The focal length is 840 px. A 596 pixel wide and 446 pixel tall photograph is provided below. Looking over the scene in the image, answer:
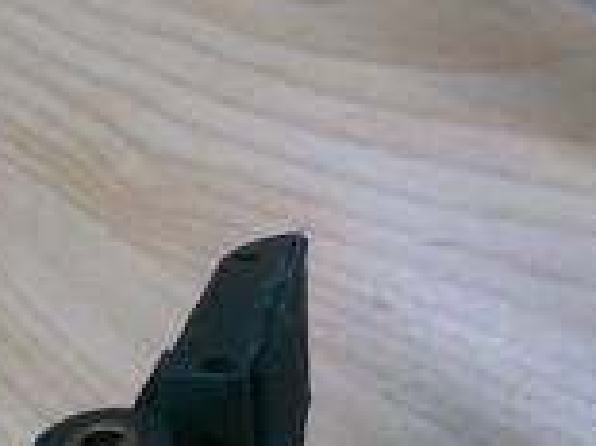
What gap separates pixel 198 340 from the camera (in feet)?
0.270

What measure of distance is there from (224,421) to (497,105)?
0.110 m

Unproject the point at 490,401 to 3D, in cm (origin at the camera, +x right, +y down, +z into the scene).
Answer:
(3.1, 2.9, 13.0)

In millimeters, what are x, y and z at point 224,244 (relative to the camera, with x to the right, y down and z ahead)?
(-14, 4, 163)

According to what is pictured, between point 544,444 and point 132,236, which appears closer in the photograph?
point 544,444

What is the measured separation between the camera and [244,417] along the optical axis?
0.075 meters

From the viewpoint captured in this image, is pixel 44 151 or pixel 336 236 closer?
pixel 336 236

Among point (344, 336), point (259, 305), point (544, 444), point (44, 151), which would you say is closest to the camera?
point (259, 305)

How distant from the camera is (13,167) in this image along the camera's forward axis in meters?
0.190

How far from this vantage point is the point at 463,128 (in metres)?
0.165

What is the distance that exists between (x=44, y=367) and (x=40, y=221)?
0.035 meters

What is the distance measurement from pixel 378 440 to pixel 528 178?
0.057 meters

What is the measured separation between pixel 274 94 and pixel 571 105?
63 mm

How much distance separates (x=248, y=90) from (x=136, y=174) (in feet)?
0.100

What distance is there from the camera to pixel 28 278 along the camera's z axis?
0.556ft

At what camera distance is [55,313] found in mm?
163

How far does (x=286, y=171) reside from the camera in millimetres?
170

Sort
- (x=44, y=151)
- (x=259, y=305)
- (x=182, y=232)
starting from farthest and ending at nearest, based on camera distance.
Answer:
(x=44, y=151) → (x=182, y=232) → (x=259, y=305)

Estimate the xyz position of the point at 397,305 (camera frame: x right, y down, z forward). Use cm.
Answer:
(1.8, 1.5, 14.5)

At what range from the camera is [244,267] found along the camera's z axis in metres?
0.100

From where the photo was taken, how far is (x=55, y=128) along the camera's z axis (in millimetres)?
194

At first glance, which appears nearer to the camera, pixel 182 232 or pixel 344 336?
pixel 344 336
